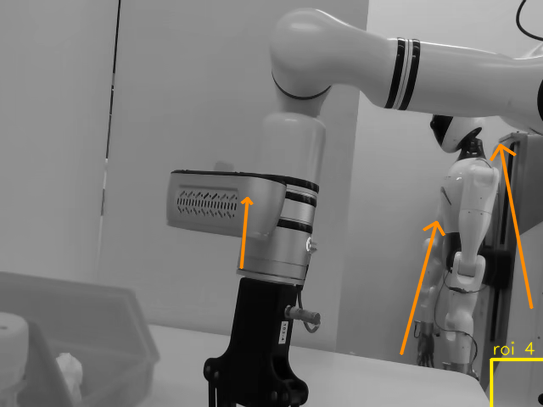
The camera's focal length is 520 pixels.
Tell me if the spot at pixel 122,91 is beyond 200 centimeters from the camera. No
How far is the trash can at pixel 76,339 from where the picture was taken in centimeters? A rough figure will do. 50 centimeters
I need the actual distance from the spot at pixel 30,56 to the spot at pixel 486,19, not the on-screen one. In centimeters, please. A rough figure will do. 226 centimeters
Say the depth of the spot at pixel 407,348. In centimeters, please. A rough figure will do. 246 centimeters
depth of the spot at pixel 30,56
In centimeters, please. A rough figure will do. 65 centimeters
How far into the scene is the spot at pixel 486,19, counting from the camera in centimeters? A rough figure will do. 238 centimeters
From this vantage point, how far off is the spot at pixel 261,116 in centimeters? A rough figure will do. 80 centimeters
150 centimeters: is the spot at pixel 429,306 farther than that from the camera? Yes
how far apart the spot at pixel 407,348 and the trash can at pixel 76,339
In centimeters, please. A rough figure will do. 220 centimeters
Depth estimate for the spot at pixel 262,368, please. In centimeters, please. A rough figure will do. 42 centimeters
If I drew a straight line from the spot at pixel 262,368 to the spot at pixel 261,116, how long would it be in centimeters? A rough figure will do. 47 centimeters
